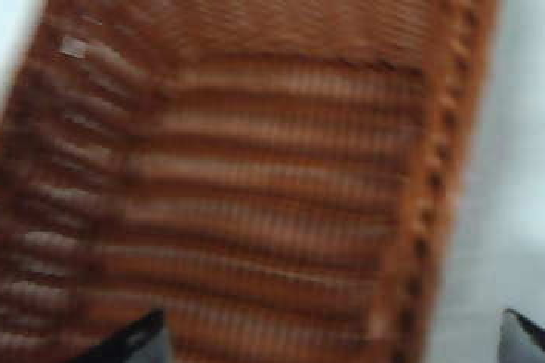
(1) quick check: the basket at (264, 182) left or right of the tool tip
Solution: Going by the photo, left.
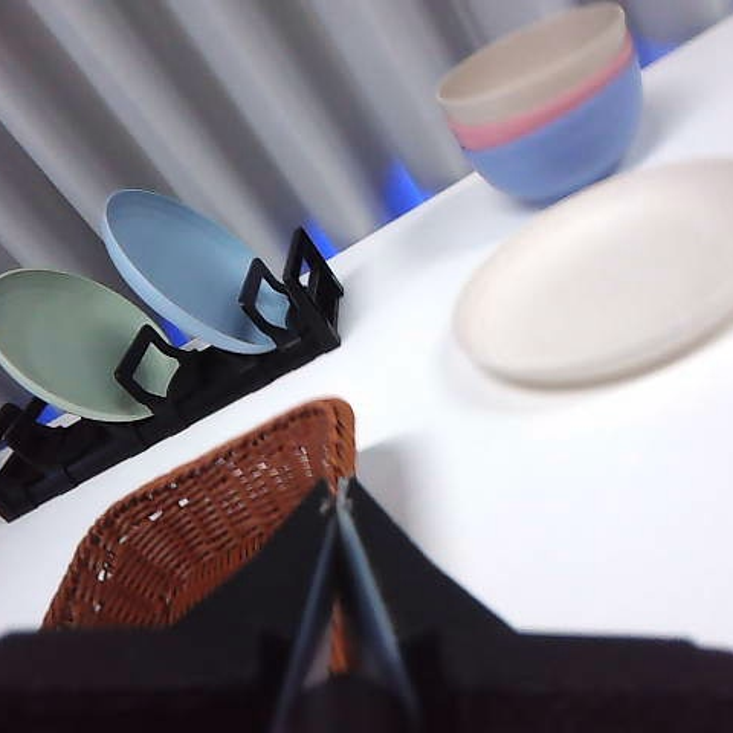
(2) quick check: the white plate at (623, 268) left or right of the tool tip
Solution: Going by the photo, right.
